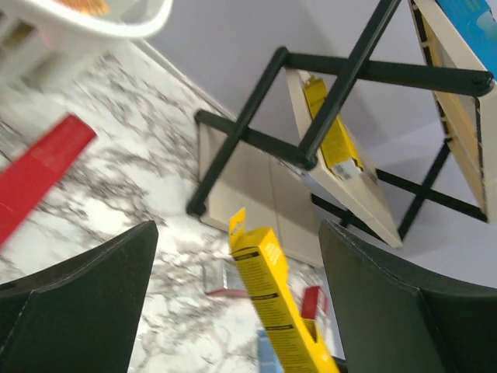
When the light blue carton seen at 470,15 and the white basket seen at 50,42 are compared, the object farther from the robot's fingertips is the light blue carton.
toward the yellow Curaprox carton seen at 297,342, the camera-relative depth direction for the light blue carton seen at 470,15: closer
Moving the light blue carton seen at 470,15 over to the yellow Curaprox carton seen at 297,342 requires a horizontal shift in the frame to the left.
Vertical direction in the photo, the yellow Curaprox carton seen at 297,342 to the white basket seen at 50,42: up.
